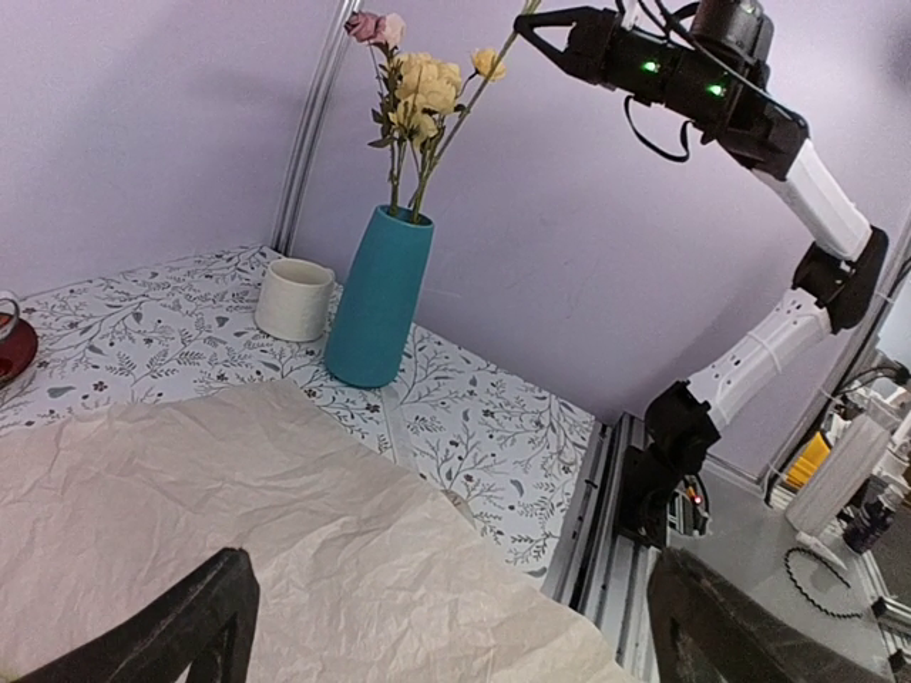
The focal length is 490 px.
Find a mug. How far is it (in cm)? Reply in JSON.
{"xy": [292, 309], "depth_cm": 60.6}
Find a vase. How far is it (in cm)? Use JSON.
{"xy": [375, 316], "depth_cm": 54.8}
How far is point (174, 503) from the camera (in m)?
0.337
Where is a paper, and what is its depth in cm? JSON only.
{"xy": [385, 589], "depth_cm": 33.4}
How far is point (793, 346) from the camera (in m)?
0.460
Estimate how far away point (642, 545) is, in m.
0.488
